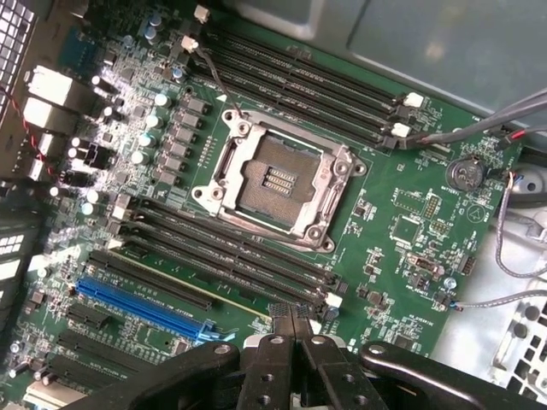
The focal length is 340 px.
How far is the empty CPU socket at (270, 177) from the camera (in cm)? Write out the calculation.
Real size ≈ 8.2 cm
Endpoints: (220, 157), (337, 204)
Size in pixels = √((337 - 220)² + (204 - 157)²) = 126 px
Distance from the camera = focal length · real size / size in pixels = 340 · 8.2 / 126 = 22.1 cm
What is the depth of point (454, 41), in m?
0.17
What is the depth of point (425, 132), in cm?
21.4
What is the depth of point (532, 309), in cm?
24.0
